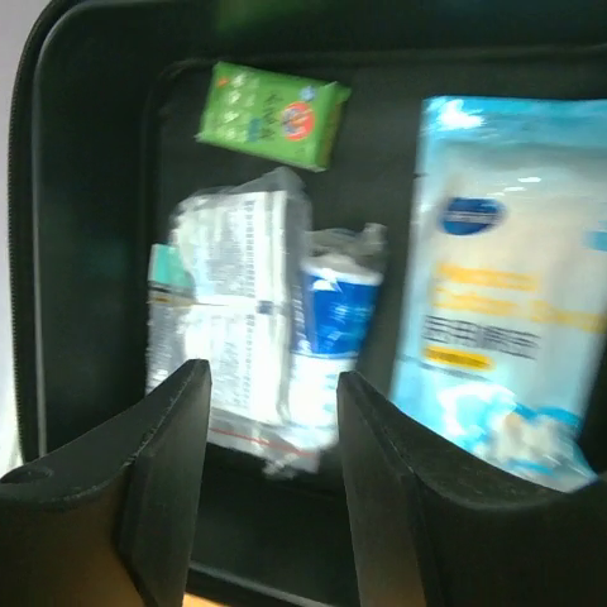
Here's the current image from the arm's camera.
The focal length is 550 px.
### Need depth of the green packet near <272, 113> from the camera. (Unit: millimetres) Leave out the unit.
232

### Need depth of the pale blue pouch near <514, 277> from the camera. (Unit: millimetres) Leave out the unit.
210

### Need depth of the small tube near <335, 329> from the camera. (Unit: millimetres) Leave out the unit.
227

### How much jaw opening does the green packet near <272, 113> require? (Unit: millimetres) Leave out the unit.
35

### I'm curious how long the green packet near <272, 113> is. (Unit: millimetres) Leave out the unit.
59

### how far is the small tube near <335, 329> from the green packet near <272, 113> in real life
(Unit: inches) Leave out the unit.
3.8

